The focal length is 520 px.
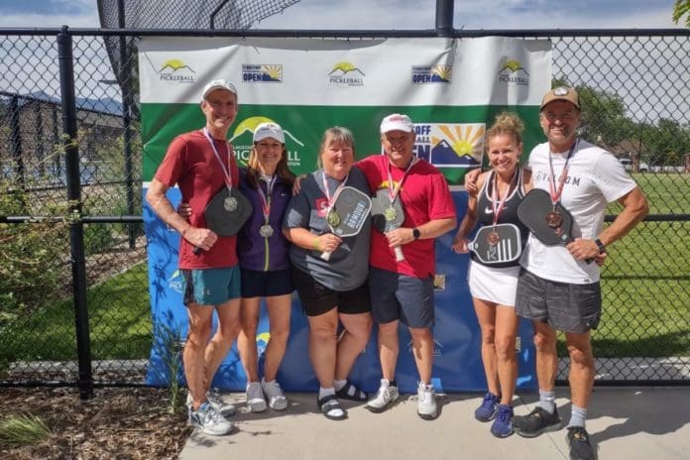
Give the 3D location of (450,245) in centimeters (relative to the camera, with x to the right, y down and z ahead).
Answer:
(75, 11, 372)

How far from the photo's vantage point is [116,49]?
568 cm

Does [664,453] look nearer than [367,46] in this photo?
Yes

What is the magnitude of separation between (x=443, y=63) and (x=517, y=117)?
2.06ft

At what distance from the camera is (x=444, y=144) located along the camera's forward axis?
362cm

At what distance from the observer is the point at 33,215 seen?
3.51 meters

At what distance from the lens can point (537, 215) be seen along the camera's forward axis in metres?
2.92

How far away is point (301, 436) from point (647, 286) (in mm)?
6064

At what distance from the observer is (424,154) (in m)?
3.63

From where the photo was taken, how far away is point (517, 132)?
3.06 m

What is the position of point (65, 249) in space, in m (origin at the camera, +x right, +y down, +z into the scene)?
(-2.04, 0.14, 3.83)

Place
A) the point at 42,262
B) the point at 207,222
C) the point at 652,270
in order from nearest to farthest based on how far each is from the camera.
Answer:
1. the point at 207,222
2. the point at 42,262
3. the point at 652,270

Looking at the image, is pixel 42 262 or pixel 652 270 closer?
pixel 42 262

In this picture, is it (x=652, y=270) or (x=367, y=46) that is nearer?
(x=367, y=46)

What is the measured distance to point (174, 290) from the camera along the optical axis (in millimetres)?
3742

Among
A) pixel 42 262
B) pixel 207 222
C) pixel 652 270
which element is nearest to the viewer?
pixel 207 222

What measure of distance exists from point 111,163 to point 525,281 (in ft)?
20.8

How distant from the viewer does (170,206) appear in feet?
9.57

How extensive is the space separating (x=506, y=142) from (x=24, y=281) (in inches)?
121

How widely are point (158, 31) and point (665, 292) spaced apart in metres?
6.83

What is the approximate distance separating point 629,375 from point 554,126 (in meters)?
2.26

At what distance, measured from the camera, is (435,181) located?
10.6 ft

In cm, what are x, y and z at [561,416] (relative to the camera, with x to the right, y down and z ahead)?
(142, 122, 343)
